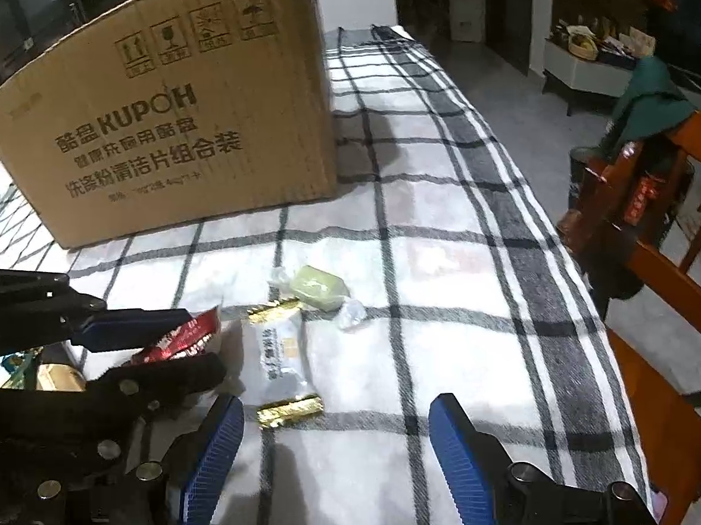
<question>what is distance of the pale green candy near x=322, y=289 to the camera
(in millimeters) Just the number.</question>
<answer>173</answer>
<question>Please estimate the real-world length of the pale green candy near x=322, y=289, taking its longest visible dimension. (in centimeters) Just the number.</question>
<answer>2.7</answer>
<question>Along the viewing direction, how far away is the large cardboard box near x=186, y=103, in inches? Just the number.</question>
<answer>6.4</answer>
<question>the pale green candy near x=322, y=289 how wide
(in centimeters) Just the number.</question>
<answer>1.7</answer>
